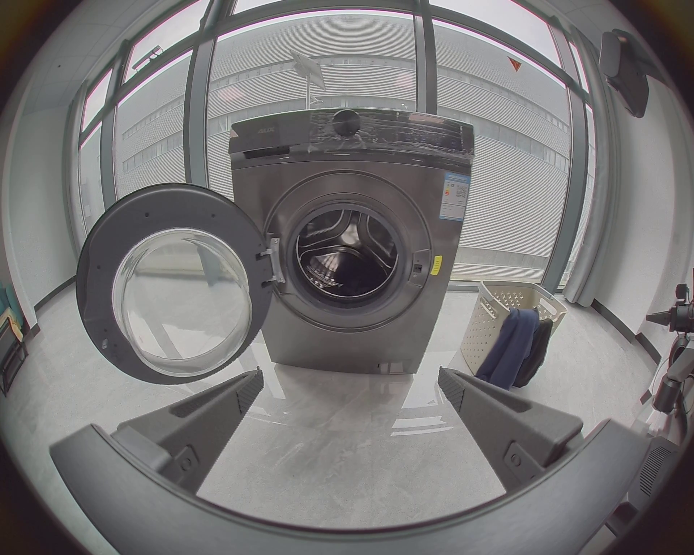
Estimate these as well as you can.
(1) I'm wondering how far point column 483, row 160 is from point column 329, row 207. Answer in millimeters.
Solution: 1268 mm.
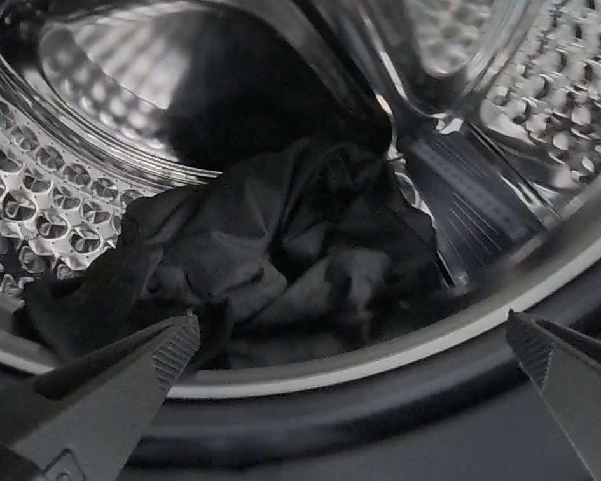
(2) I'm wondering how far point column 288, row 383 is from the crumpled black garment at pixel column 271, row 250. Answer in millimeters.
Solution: 94 mm.
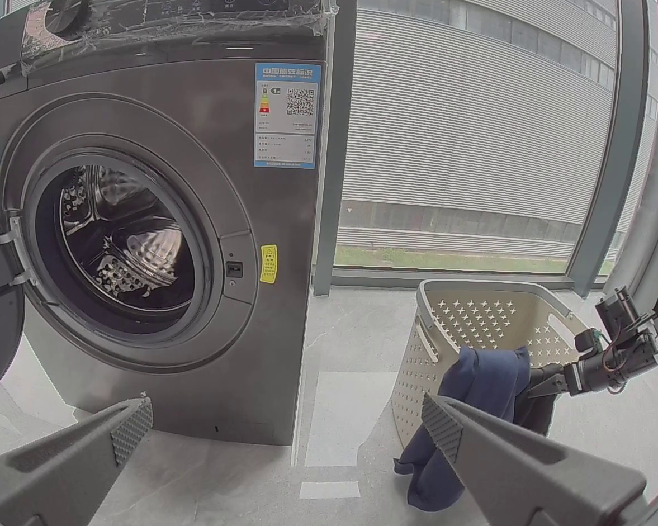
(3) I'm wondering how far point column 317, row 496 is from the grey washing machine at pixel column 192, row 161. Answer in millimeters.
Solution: 661 mm.
